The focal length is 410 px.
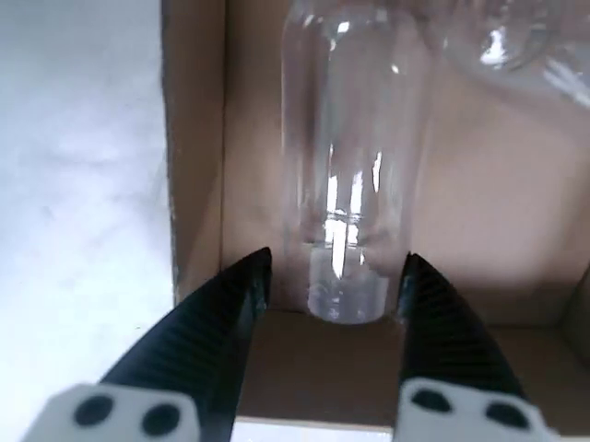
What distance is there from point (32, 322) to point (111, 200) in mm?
78

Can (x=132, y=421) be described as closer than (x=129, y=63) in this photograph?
Yes

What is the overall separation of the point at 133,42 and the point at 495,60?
0.120 m

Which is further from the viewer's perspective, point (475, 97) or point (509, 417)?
point (475, 97)

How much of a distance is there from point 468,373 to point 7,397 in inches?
9.14

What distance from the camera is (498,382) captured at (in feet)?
0.271

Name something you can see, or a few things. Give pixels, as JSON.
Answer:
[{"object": "clear bottle", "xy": [346, 185]}]

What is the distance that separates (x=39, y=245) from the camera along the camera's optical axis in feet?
0.567

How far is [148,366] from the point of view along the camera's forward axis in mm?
86

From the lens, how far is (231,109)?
0.147m

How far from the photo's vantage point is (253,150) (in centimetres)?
15.3

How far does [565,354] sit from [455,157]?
0.096 metres

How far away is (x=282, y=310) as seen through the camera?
18.4 cm

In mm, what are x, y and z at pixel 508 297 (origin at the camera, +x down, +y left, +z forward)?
(33, -89, 181)

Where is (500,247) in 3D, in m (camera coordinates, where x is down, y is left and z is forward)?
(0.011, -0.080, 0.170)

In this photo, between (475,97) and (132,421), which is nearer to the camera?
(132,421)

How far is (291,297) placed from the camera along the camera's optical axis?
0.180m

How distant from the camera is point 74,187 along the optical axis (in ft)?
0.528
